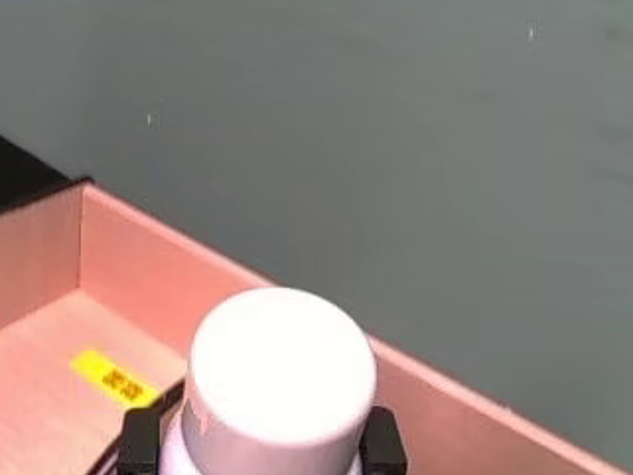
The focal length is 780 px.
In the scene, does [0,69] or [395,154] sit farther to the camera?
[0,69]

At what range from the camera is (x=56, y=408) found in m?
0.284

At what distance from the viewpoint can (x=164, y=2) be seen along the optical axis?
1.593 feet

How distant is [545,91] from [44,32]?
0.382 meters

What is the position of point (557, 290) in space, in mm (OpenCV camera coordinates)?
(117, 26, 401)

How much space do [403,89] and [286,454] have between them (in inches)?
12.10

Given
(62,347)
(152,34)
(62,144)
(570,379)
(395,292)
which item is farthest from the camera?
(62,144)

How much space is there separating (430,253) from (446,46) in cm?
11.3

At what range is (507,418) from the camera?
0.249m

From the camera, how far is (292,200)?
47.9 centimetres

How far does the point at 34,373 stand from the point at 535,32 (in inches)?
10.40

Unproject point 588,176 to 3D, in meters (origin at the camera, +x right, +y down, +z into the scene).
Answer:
(0.123, -0.029, 0.372)

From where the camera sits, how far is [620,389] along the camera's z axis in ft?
1.312

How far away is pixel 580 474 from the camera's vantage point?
23.9cm

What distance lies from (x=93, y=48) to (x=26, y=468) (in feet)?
1.181

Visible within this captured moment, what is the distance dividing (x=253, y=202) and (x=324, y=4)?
5.47 inches

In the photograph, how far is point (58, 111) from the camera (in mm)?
590

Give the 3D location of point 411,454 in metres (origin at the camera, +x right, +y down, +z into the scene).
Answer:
(0.031, 0.073, 0.272)

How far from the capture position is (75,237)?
12.94 inches

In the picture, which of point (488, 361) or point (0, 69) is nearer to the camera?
point (488, 361)

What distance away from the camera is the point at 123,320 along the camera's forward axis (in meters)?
0.333

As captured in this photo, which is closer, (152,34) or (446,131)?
(446,131)

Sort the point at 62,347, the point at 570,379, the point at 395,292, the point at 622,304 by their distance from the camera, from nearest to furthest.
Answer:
1. the point at 62,347
2. the point at 622,304
3. the point at 570,379
4. the point at 395,292
